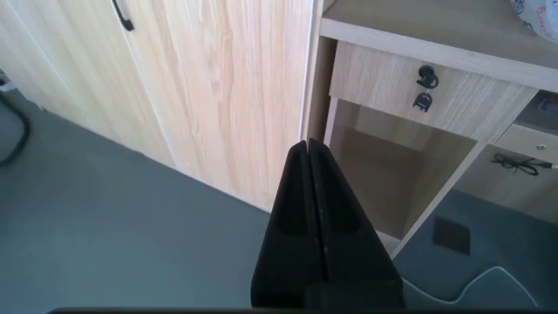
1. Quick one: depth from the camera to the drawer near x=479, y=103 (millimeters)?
451 millimeters
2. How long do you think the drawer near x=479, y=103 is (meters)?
0.300 meters
